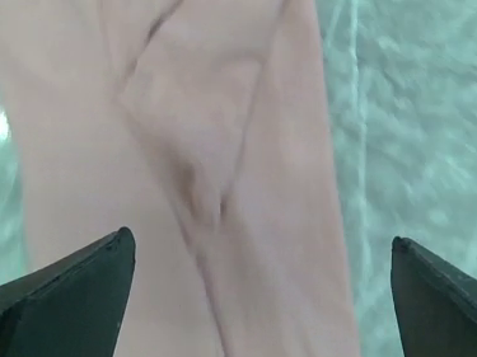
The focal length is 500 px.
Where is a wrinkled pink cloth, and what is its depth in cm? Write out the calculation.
Location: (143, 12)
Edges: (25, 197), (331, 160)
Size in the image = √((331 − 25)² + (197 − 160)²) = 308 px
Real size ≈ 20.4 cm
Depth = focal length × real size ÷ size in the image = 500 × 20.4 ÷ 308 = 33.1 cm
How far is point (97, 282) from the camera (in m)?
0.120
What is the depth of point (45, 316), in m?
0.094
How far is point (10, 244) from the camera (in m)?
0.288
